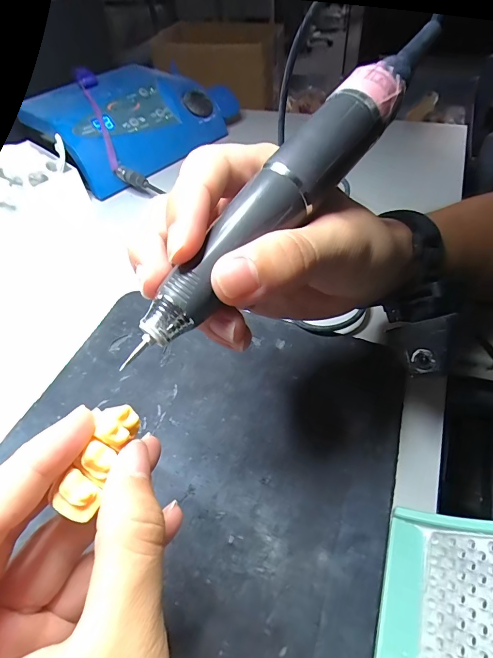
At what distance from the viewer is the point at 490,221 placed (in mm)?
263

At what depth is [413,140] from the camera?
0.51 m

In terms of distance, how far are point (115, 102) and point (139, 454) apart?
473 millimetres

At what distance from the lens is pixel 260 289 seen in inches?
4.65

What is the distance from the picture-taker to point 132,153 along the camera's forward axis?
45.7 cm

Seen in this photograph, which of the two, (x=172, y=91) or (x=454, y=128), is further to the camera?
(x=454, y=128)

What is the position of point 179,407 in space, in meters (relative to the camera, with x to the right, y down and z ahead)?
(-0.046, 0.054, 0.248)

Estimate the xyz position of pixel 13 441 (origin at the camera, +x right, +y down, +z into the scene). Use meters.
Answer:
(-0.156, 0.075, 0.241)

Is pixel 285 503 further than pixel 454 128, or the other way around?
pixel 454 128

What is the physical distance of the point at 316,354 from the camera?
0.27 metres

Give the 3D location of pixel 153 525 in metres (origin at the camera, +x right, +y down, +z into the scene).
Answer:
(-0.028, 0.059, 0.108)

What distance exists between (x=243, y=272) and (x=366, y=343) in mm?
184

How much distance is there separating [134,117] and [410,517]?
504 millimetres

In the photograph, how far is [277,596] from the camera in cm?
17.8

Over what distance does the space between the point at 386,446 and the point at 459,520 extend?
0.05 m

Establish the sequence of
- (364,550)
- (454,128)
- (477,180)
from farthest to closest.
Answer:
(477,180), (454,128), (364,550)

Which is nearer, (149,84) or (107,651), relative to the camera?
(107,651)

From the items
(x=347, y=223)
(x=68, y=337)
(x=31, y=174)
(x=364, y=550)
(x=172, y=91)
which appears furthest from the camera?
(x=172, y=91)

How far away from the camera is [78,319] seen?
0.30 m

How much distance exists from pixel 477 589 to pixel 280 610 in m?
0.09

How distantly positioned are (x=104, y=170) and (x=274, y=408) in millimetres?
358

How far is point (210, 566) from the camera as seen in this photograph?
187mm

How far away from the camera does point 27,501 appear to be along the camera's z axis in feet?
0.33
